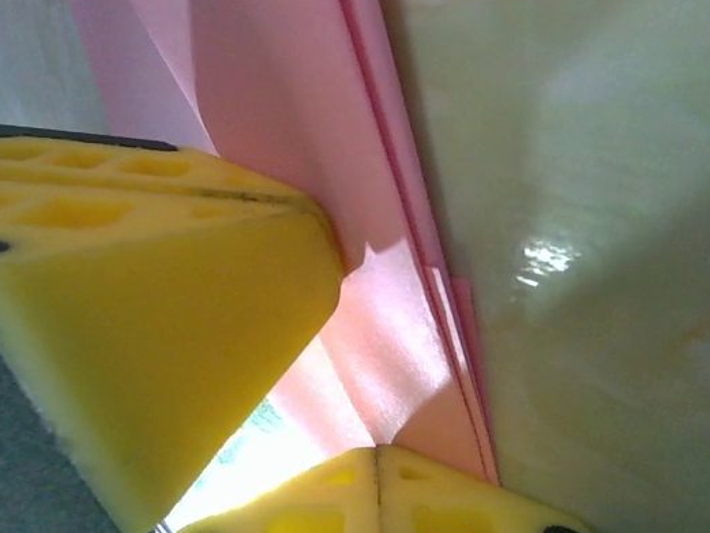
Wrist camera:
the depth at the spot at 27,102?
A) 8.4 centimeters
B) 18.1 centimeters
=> B
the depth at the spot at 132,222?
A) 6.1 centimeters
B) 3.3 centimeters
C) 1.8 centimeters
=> A
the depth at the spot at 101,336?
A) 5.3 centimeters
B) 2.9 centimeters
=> A
